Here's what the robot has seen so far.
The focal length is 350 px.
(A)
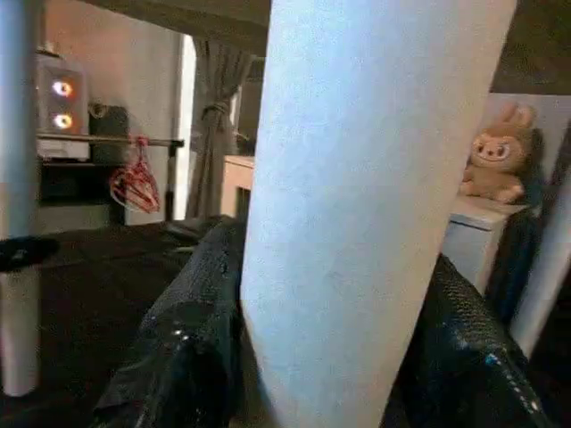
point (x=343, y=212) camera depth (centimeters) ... 6.2
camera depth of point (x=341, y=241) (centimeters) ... 6.3
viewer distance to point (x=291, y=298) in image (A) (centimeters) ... 6.8
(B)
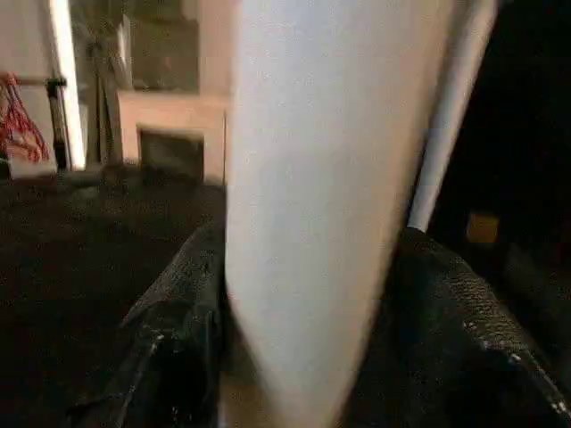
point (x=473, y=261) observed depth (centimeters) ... 64.3
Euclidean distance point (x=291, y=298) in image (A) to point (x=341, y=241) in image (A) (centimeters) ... 1.5
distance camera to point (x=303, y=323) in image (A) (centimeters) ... 6.9
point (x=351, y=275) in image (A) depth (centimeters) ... 6.5
